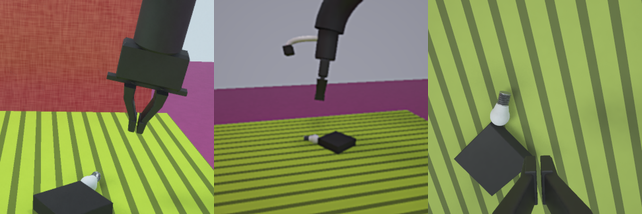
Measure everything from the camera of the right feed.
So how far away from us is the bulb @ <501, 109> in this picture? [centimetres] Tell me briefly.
The range from the camera to the bulb @ <501, 109> is 20.8 cm.
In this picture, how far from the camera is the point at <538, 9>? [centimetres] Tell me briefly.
The point at <538, 9> is at a depth of 19.5 cm.
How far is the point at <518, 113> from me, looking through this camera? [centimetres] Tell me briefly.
The depth of the point at <518, 113> is 22.7 cm.
